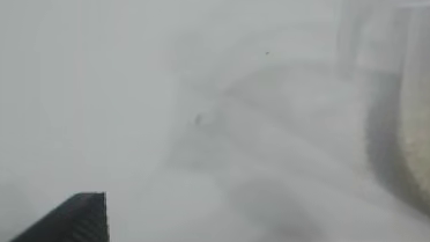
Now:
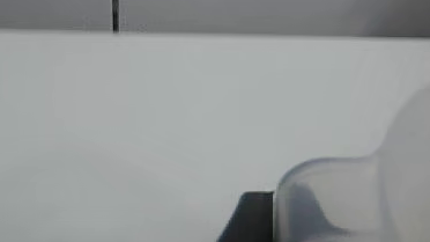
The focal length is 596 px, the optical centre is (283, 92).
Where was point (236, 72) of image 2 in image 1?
out of view
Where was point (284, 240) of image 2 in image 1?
on the gripper
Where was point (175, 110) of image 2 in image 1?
out of view
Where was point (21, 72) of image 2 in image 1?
out of view
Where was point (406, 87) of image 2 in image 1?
out of view
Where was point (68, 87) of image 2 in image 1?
out of view
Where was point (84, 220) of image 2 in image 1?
out of view
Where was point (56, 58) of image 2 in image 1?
out of view
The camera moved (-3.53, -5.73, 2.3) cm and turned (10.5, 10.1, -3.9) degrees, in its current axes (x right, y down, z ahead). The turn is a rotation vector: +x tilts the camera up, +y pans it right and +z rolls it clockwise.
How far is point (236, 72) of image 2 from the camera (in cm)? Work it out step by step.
In image 1: out of view, so can't triangulate
Depth by eye ≈ 32.5 cm
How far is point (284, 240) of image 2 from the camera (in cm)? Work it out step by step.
In image 1: it moves with the camera, so can't triangulate
Depth by eye ≈ 10.1 cm
